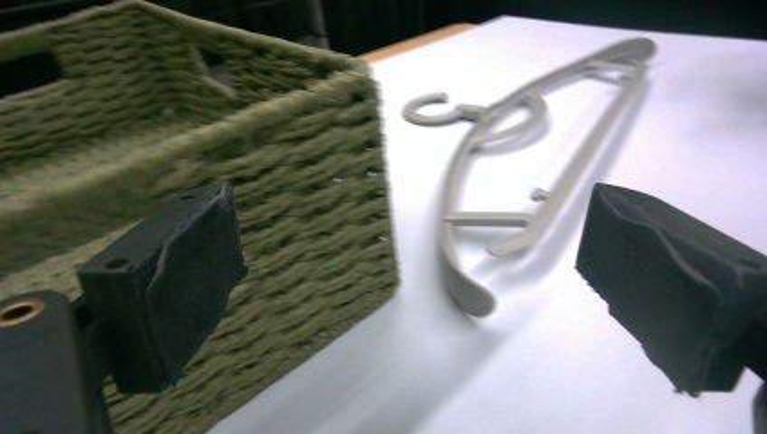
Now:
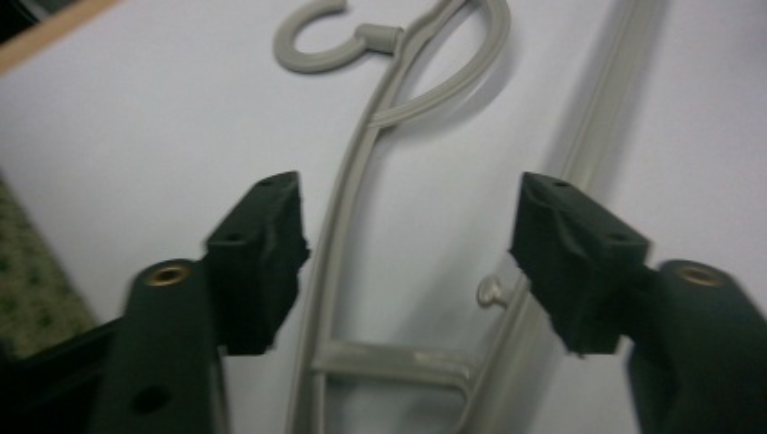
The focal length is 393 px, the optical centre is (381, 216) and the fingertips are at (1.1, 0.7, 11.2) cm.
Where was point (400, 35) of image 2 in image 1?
[482, 110]
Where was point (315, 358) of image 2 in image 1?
[446, 215]
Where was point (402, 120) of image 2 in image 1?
[484, 145]
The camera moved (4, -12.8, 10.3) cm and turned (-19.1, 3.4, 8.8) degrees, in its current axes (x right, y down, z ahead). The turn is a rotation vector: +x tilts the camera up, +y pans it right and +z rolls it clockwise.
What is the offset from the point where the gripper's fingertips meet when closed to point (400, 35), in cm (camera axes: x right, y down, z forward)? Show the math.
Match in image 1: (482, 110)
Lens distortion: small
Without the rotation = (482, 110) rotated by (19.1, -3.4, -8.8) degrees = (441, -64)
Shift in y = -64 - 35 = -99 px
Pixels from centre = -64 - 216 = -280 px
Depth = (focal length * move down - pixels from centre * move ahead) / shift = (393 * (-12.8) - (-280) * 10.3) / (-99) = (-5030.4 - (-2884)) / (-99) = -2146.4 / (-99) = 21.7 cm
Right of the camera = (x - centre x) * depth / focal length = (400 - 381) * 21.7 / 393 = 1.0 cm
Down from the camera = (y - centre y) * depth / focal length = (35 - 216) * 21.7 / 393 = -10.0 cm
Offset = (right, down, depth) - fingertips = (1.0, -10.0, 21.7) - (1.1, 0.7, 11.2) = (-0.1, -10.7, 10.5) cm
Would the fingertips close on that exact spot? no
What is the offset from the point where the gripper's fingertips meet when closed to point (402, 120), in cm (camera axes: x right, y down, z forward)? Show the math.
Match in image 1: (484, 145)
Lens distortion: small
Without the rotation = (484, 145) rotated by (19.1, -3.4, -8.8) degrees = (447, -18)
Shift in y = -18 - 120 = -138 px
Pixels from centre = -18 - 216 = -234 px
Depth = (focal length * move down - pixels from centre * move ahead) / shift = (393 * (-12.8) - (-234) * 10.3) / (-138) = (-5030.4 - (-2410.2)) / (-138) = -2620.2 / (-138) = 19.0 cm
Right of the camera = (x - centre x) * depth / focal length = (402 - 381) * 19.0 / 393 = 1.0 cm
Down from the camera = (y - centre y) * depth / focal length = (120 - 216) * 19.0 / 393 = -4.6 cm
Offset = (right, down, depth) - fingertips = (1.0, -4.6, 19.0) - (1.1, 0.7, 11.2) = (-0.1, -5.3, 7.8) cm
Would the fingertips close on that exact spot? no
